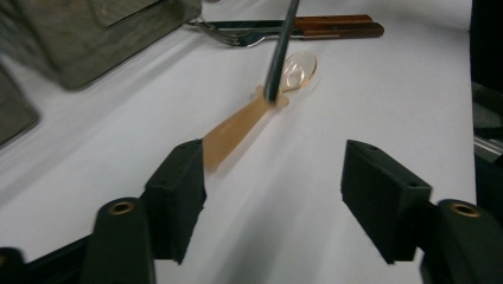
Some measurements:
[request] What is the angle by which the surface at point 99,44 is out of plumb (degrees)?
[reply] 2
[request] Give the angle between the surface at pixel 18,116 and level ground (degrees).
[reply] 90
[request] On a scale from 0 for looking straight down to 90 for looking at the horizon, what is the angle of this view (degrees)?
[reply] 37
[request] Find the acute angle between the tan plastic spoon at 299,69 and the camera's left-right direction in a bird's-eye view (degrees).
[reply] 58
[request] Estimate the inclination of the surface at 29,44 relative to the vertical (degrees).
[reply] 1
